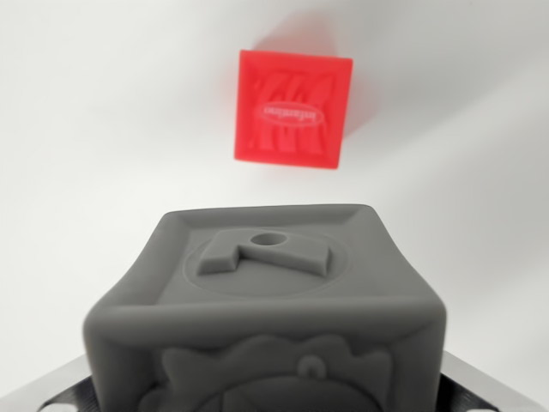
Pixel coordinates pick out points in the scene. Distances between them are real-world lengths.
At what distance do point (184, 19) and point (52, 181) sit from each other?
13.1 centimetres

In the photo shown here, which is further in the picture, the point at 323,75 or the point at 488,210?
the point at 488,210

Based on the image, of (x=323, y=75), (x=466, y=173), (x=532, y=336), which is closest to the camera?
(x=323, y=75)

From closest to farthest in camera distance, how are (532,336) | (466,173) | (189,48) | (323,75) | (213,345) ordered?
(213,345) < (323,75) < (189,48) < (466,173) < (532,336)

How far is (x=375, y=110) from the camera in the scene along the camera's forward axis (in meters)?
0.265

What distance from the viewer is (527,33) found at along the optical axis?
25.2cm

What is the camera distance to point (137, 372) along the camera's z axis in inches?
2.84

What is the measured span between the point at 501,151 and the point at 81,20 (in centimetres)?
26.2

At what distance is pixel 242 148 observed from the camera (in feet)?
0.719

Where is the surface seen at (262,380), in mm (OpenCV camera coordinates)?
(-3, 29, 73)

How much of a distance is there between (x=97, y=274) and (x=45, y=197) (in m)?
0.060

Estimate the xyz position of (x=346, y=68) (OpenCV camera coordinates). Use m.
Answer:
(0.031, -0.066, 0.207)

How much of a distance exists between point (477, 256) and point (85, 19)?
28.4 centimetres

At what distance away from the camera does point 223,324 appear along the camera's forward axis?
0.069 m

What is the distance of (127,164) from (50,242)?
78 mm

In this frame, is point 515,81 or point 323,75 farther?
point 515,81

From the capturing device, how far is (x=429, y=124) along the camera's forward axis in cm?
26.7

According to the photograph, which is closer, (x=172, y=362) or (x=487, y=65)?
(x=172, y=362)

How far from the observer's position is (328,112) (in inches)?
8.37

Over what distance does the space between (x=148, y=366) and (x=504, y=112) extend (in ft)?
0.862

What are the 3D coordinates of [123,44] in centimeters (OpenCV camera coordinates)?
(-9.1, -9.5, 25.5)

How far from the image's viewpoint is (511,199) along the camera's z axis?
0.923 feet

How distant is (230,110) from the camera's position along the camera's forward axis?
0.870 feet
